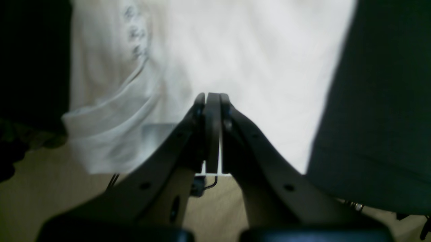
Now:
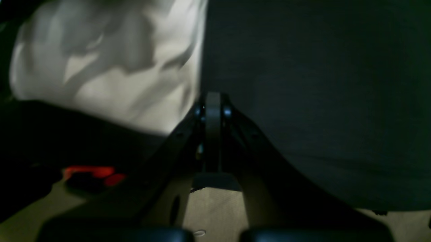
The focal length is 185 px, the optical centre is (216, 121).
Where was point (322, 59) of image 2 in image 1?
[412, 74]
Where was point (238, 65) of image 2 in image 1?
[342, 63]
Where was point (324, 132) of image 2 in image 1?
[397, 140]
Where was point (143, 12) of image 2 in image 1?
out of view
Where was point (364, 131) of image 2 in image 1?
[427, 145]
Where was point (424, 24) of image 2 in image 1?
out of view
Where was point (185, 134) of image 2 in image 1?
on the gripper
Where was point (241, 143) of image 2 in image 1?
on the gripper
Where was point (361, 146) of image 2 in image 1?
[421, 157]
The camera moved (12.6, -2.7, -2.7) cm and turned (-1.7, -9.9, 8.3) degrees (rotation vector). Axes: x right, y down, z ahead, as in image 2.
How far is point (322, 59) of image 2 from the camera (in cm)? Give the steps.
Same point in image 1: (412, 74)
Lens distortion: too large to triangulate
Depth by eye ~ 17.9 cm
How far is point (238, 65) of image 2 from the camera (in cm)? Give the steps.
Same point in image 1: (342, 63)
Lens distortion: small
With the camera's turn undone = (342, 63) rotated by (1.7, 9.9, -8.3) degrees = (385, 25)
Disparity in x = 385 - 238 = 147 px
Pixels from centre = 385 - 216 = 169 px
Depth = (focal length * move right - pixels from centre * move ahead) / disparity = (185 * 12.6 - 169 * (-2.7)) / 147 = (2331 - (-456.3)) / 147 = 2787.3 / 147 = 19.0 cm
